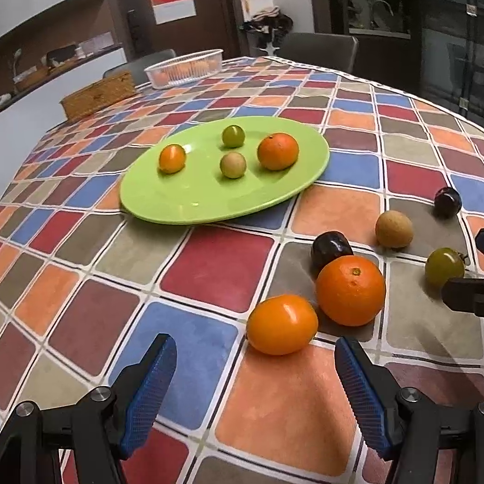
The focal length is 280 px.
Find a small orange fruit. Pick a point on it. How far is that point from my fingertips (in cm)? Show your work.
Where the fingertips would meet: at (255, 339), depth: about 13.1 cm
Small orange fruit: at (349, 287), depth: about 13.8 cm
Ahead = object depth - fingertip depth = 13.8 - 13.1 = 0.7 cm
Right of the fingertips: about 4.8 cm
Down from the fingertips: about -2.3 cm
Distance = sqrt(ahead^2 + right^2 + down^2) = sqrt(0.7^2 + 4.8^2 + (-2.3)^2) = 5.4 cm
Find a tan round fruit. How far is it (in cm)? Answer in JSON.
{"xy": [393, 227], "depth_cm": 17.5}
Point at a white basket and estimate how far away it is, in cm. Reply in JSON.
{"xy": [193, 67], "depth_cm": 68.7}
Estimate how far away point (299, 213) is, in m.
0.225
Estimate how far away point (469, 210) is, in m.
0.206
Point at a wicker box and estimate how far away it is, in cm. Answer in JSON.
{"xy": [116, 87], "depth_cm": 70.3}
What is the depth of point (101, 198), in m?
0.298
